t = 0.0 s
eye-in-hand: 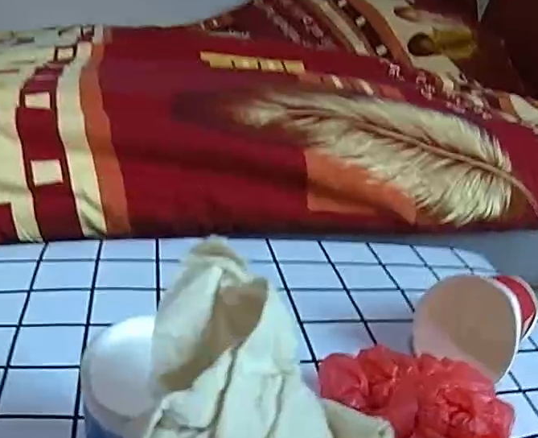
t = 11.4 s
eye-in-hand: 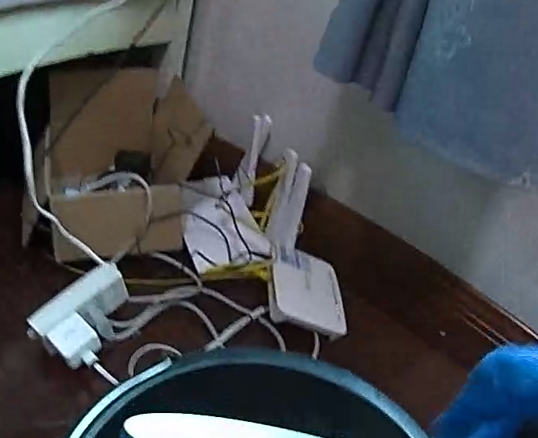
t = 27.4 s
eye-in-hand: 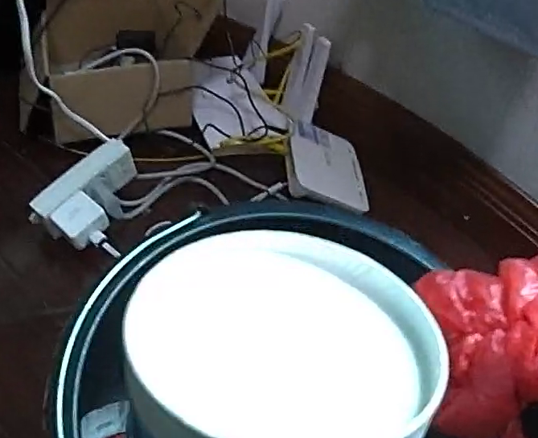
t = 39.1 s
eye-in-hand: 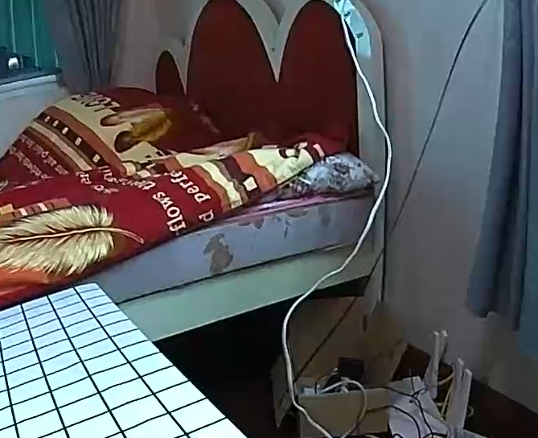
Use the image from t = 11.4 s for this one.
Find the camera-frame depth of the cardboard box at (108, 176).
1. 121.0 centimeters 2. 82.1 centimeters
2
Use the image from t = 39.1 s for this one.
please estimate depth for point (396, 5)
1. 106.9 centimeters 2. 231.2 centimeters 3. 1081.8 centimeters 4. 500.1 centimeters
1
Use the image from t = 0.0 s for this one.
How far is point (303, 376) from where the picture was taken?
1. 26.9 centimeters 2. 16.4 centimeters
1
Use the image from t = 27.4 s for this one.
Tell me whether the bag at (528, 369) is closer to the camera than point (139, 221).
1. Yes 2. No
1
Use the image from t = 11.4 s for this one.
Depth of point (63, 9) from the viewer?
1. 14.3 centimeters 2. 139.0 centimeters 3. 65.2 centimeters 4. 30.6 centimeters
3
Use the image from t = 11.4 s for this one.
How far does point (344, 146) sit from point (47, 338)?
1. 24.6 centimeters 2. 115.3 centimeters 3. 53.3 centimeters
3
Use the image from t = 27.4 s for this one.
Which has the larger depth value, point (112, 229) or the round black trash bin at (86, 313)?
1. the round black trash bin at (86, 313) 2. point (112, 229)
2
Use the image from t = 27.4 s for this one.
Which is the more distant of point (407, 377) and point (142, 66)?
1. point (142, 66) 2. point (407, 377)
1
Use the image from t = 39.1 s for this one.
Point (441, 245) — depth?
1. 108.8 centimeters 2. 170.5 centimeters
1
